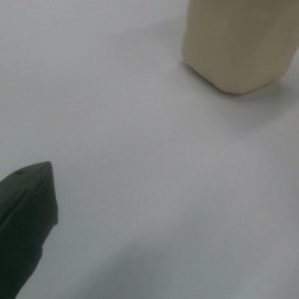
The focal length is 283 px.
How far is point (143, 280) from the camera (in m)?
0.14
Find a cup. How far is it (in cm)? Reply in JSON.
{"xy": [247, 42], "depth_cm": 20.2}
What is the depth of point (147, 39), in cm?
30.2
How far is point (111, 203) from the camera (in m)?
0.16
